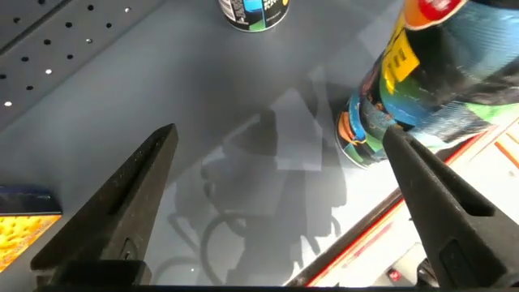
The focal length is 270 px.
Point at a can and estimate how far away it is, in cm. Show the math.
Position in the image: (253, 15)
Endpoints: (225, 16), (284, 16)
Size in pixels = 284 - 225 = 59 px
Real size ≈ 5.3 cm
Depth = focal length × real size / size in pixels = 270 × 5.3 / 59 = 24.3 cm
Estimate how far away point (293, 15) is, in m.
0.237
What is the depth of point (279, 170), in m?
0.214
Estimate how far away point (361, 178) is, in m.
0.204
